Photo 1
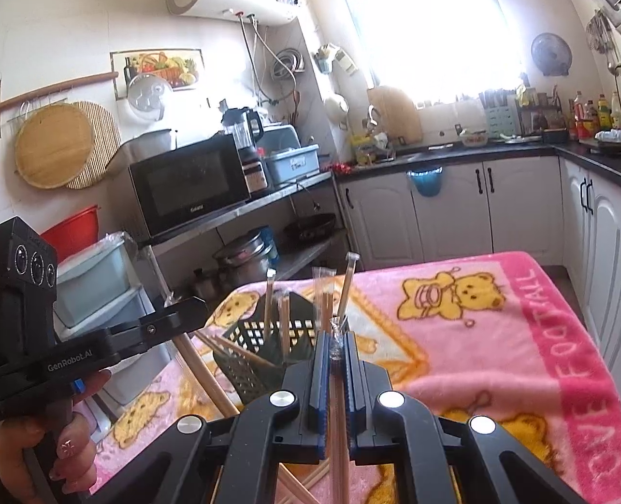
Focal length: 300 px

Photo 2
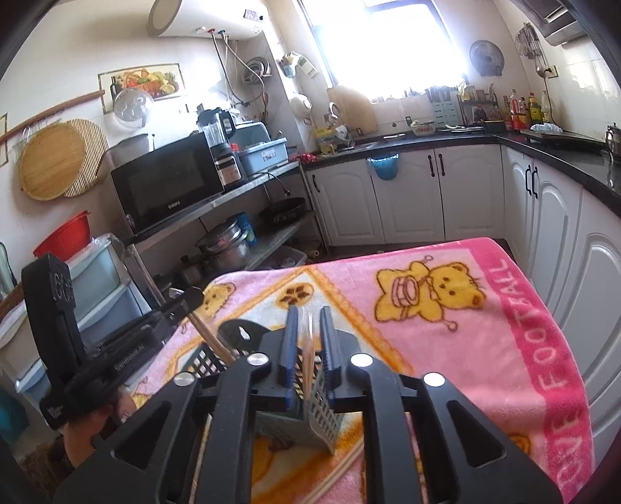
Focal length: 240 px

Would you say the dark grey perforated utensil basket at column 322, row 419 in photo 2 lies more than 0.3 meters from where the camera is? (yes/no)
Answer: no
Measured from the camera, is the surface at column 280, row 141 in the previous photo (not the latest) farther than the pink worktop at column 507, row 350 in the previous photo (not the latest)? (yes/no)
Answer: yes
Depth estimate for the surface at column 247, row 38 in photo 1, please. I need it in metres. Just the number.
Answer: 1.479
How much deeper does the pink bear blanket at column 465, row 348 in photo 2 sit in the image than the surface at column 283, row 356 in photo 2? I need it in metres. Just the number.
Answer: 0.184
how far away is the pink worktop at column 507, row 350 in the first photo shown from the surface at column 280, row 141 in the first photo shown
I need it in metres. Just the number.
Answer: 1.655
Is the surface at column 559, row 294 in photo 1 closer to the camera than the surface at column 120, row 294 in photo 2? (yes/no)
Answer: yes
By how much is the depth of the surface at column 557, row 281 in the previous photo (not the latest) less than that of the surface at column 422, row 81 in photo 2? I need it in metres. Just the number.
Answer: 0.223
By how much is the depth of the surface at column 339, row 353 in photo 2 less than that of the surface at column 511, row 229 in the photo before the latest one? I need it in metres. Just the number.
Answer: 1.184
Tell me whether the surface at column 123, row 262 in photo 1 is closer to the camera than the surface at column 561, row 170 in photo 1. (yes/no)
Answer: yes
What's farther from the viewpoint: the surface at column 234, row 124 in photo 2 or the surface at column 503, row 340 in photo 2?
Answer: surface at column 234, row 124 in photo 2
